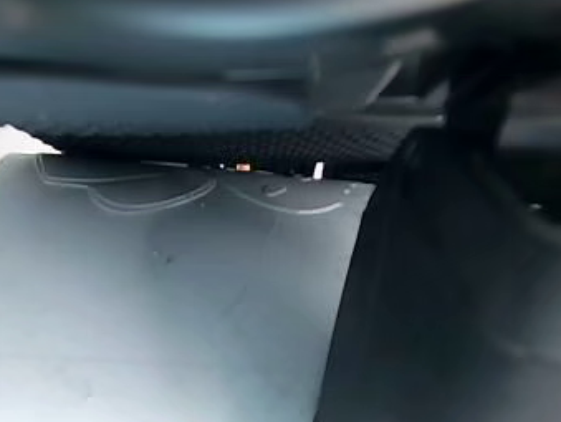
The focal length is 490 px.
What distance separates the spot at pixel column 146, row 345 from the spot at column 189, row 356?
Best guess: 0.007 m.
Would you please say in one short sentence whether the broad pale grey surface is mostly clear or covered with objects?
The pale grey surface is mostly clear.
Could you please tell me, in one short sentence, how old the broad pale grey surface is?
I can't tell the age of the pale grey surface from the photo.
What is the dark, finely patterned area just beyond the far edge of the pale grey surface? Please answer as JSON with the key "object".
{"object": "dark mesh-like material"}
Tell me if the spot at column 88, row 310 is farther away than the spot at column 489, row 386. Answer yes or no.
Yes.
